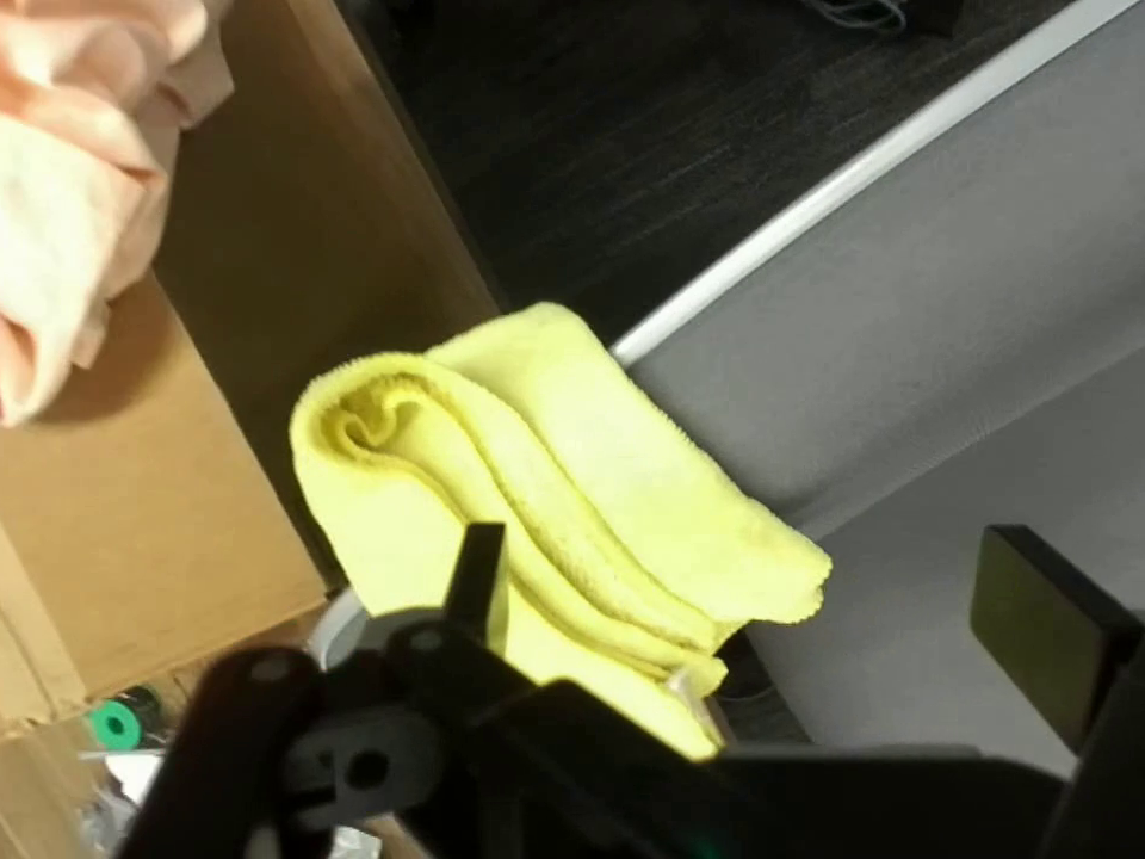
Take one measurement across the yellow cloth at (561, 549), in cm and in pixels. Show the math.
True span ~ 15.3 cm
Endpoints: (363, 359), (710, 691)
Apparent span = sqrt((710 - 363)**2 + (691 - 359)**2) = 480 px
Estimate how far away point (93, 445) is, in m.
0.405
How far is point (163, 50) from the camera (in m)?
0.364
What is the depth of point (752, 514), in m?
0.258
